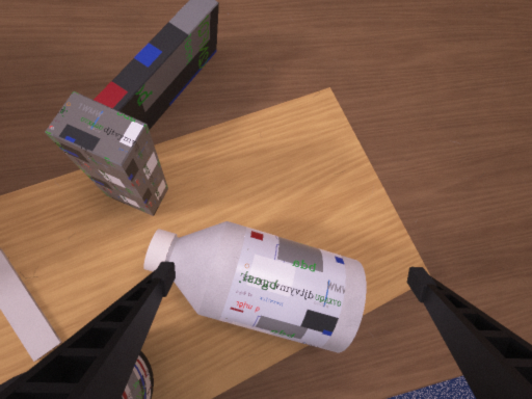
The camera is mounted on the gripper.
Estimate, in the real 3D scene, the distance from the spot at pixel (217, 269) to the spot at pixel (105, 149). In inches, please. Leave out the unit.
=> 3.8
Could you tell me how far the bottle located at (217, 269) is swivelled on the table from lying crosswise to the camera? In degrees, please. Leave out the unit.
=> 15
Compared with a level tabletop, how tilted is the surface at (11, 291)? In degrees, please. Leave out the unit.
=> 0
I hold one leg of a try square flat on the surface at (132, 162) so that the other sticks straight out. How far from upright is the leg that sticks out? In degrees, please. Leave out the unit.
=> 90
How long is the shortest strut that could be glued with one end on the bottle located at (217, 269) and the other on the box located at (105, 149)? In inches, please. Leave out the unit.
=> 0.8
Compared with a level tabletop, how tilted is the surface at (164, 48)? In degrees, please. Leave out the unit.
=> 0
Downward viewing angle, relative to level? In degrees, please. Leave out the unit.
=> 72
